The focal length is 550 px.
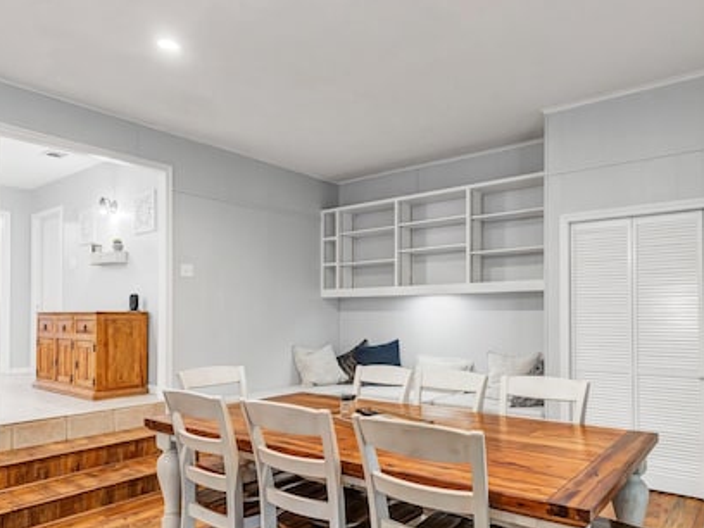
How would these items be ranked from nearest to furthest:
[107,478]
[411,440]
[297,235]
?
[411,440], [107,478], [297,235]

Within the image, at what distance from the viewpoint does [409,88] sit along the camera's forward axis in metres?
3.84

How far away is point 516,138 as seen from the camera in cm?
481

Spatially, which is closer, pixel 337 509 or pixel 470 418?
pixel 337 509

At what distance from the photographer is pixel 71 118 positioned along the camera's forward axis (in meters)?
4.29

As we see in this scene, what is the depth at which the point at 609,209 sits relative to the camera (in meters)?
3.75

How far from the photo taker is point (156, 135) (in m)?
4.83

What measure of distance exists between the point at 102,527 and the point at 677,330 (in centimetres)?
380

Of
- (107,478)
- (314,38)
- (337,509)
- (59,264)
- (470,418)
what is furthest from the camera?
(59,264)

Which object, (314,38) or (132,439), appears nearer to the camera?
(314,38)

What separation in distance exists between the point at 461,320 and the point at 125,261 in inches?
140

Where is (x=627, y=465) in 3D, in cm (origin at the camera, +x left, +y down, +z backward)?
(-93, 68, -174)

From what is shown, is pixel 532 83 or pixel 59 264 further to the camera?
pixel 59 264

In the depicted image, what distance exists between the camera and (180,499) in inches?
104

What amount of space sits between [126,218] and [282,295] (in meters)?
1.86

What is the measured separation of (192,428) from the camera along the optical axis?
8.21 ft

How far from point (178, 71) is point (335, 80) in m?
0.99

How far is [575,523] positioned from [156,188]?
501cm

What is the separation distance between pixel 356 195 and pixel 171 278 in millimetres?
2353

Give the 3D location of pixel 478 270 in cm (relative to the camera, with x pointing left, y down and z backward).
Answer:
(-120, 6, -504)

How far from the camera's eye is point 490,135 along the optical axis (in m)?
4.75

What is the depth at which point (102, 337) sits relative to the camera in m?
5.17

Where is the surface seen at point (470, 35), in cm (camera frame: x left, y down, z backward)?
(-67, -127, -307)
